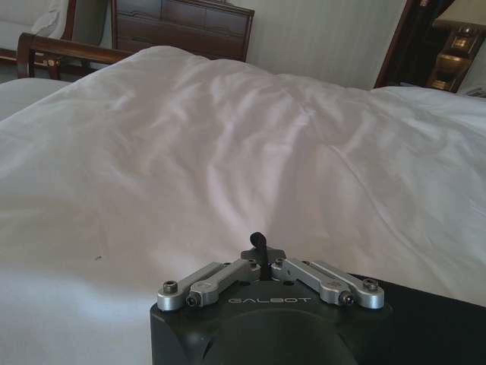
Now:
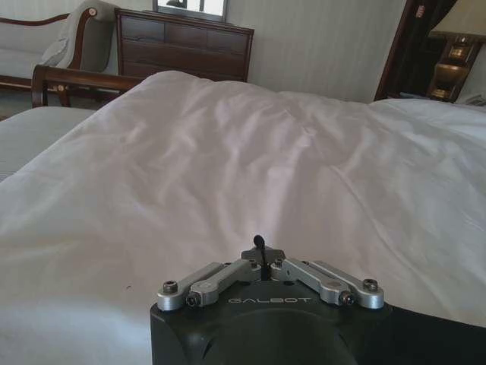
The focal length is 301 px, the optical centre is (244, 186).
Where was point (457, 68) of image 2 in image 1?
[459, 60]
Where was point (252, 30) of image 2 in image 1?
[252, 11]
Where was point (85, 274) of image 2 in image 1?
[47, 242]
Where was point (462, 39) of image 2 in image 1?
[467, 30]
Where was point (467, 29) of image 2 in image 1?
[472, 19]
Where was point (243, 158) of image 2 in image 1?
[237, 133]
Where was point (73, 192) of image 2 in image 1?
[44, 154]
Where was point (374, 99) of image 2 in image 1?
[374, 86]
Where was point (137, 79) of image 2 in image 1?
[130, 53]
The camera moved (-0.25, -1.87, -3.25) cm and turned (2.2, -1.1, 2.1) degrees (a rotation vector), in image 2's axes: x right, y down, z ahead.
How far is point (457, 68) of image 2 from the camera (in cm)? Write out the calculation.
Match in image 1: (459, 60)
Lens distortion: small
Without the rotation = (459, 60) rotated by (-2.2, 1.1, -2.1) degrees = (460, 64)
Disparity in y = 64 − 68 = -4 px, too small to triangulate
Depth by eye ≈ 204.8 cm
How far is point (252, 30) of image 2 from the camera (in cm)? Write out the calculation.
Match in image 1: (252, 11)
Lens distortion: small
Without the rotation = (252, 11) rotated by (-2.2, 1.1, -2.1) degrees = (251, 26)
Disparity in y = 26 − 30 = -4 px, too small to triangulate
Depth by eye ≈ 258.7 cm
